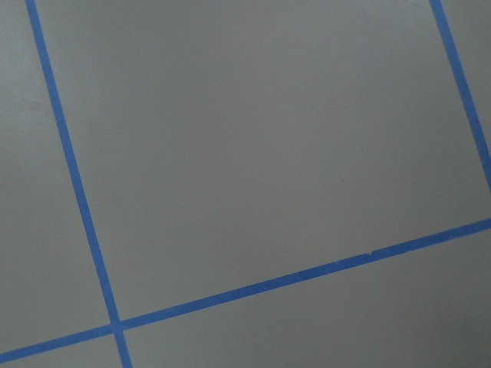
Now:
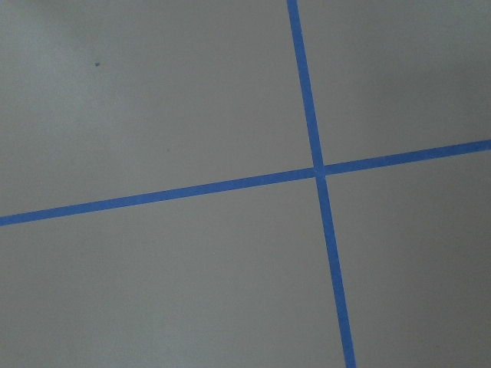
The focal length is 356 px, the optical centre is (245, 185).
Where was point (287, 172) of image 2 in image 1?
[89, 328]
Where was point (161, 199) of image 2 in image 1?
out of view
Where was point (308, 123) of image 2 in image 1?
[103, 279]
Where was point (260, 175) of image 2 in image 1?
[65, 334]
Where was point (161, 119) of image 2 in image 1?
out of view
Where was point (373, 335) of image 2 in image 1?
out of view
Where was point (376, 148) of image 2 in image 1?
[168, 296]
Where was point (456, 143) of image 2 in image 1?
[240, 284]
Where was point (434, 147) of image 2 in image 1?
[221, 290]
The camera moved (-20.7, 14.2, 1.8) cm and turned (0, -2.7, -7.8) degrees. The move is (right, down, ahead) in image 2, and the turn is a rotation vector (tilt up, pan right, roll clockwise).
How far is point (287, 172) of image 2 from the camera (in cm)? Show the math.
In image 1: (89, 328)
Lens distortion: small
Corrected for the turn = (89, 328) rotated by (0, 2.7, 7.8) degrees = (91, 304)
Disparity in x = 91 − 287 = -196 px
Pixels from centre = 91 − 245 = -154 px
Depth = (focal length × move right − pixels from centre × move ahead) / disparity = (356 × (-20.7) − (-154) × 1.8) / (-196) = (-7369.2 − (-277.2)) / (-196) = -7092 / (-196) = 36.2 cm
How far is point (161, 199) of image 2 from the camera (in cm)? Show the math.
In image 1: out of view, so can't triangulate
Depth ≈ 37.6 cm
